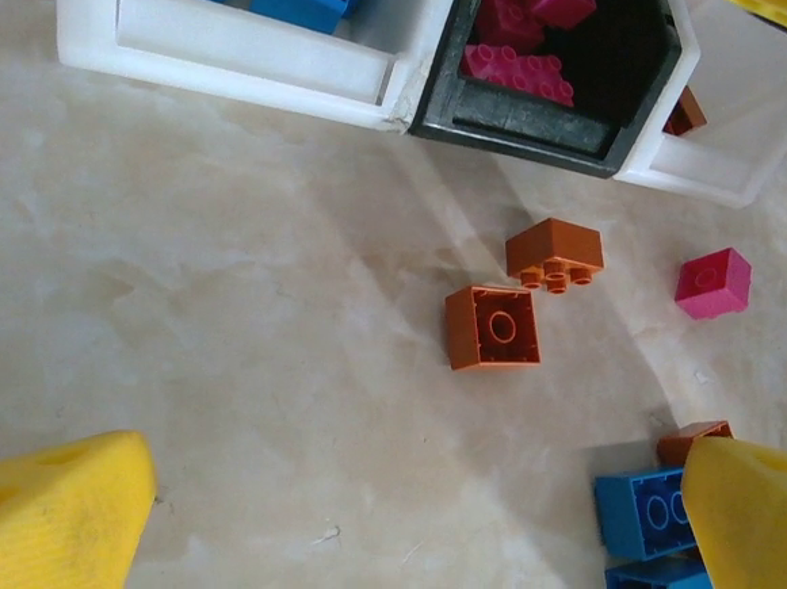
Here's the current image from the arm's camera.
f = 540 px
**Were the photo reflected across its vertical midline, where would the orange lego near (556, 253) end up, right or left? Return JSON.**
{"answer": "left"}

**If the orange lego near (556, 253) were removed, would the number of items to the right of the gripper, from the camera's view, go down? Return JSON.**
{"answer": "yes"}

